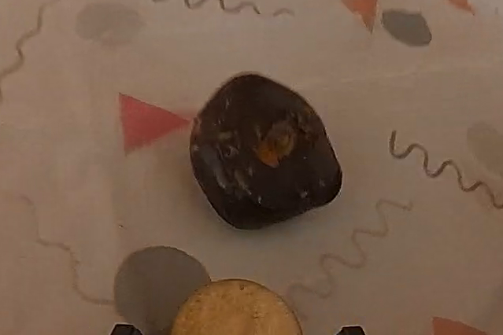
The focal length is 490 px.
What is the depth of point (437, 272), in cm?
16.2
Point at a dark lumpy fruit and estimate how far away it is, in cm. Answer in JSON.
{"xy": [264, 160], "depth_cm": 14.3}
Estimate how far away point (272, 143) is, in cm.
14.5
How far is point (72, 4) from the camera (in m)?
0.190
